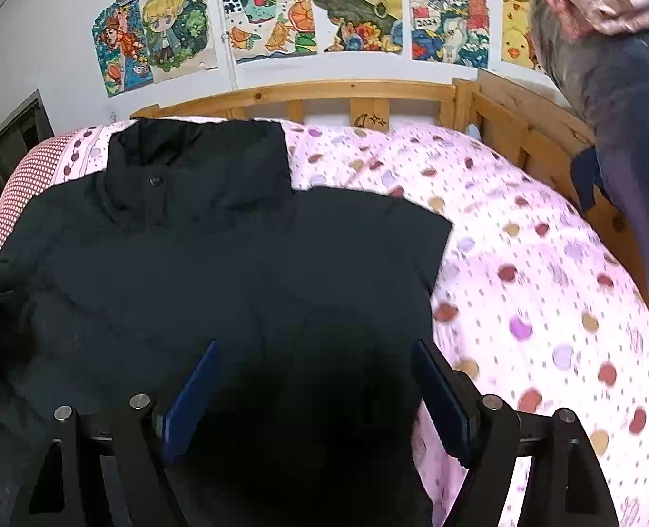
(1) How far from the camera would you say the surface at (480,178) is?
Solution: It's roughly 29.4 cm from the lens.
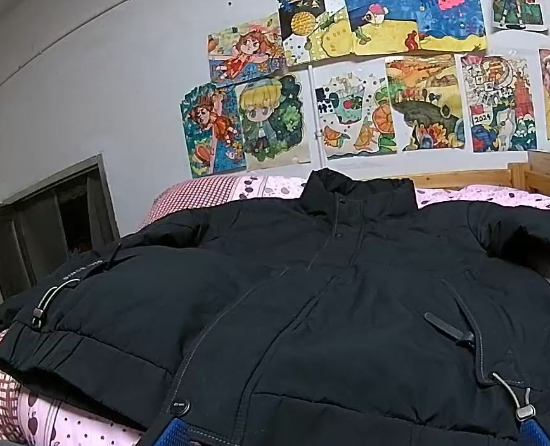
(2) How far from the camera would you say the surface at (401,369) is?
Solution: It's roughly 22.1 cm from the lens.
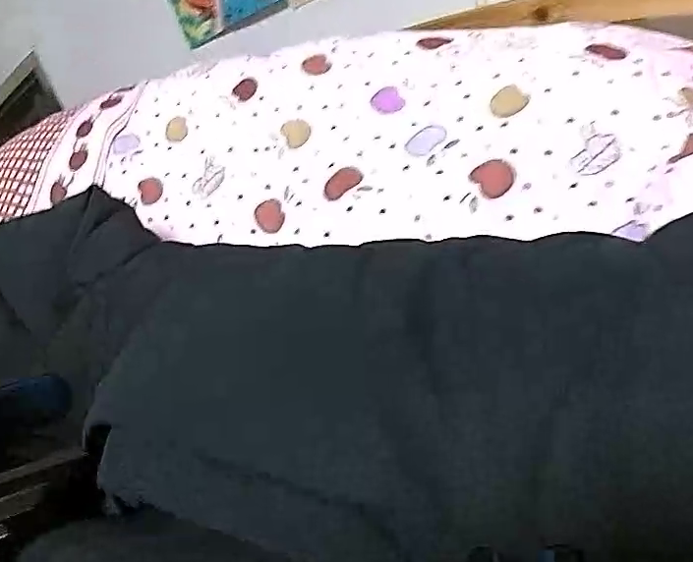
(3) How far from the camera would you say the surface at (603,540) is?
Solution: It's roughly 9.2 cm from the lens.
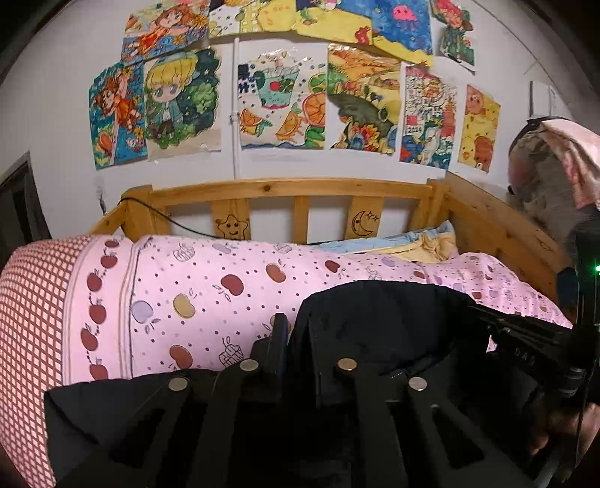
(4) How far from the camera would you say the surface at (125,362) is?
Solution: It's roughly 13.0 cm from the lens.
